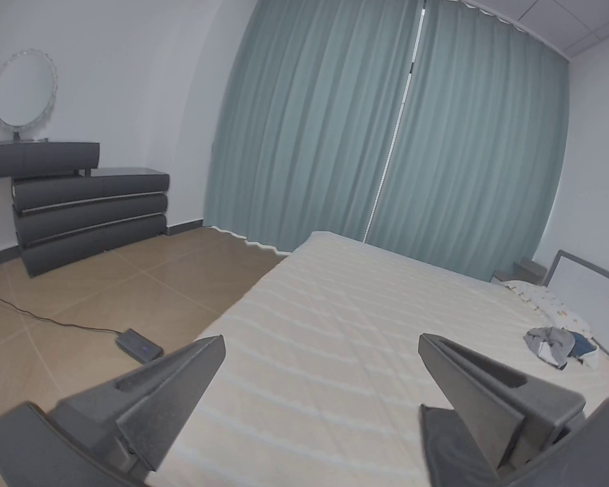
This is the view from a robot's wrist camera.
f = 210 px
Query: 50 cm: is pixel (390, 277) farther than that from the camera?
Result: yes
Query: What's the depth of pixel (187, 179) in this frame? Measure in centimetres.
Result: 179.0
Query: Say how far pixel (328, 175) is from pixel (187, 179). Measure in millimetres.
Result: 1292
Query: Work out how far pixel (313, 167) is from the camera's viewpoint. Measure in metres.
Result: 1.736
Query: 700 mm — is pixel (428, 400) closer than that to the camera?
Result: yes
